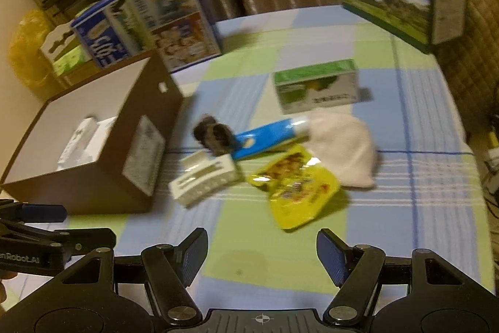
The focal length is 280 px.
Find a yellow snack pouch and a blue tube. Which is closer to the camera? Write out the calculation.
Yellow snack pouch: pixel (300, 186), depth: about 30.1 cm
Blue tube: pixel (257, 140), depth: about 36.7 cm
Compare the depths: 30.1 < 36.7
Answer: yellow snack pouch
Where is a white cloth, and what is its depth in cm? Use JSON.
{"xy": [341, 140], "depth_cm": 28.7}
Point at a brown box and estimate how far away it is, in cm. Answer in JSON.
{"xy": [137, 90], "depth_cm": 35.4}
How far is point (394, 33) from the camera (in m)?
0.443
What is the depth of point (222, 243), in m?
0.301
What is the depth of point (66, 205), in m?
0.367
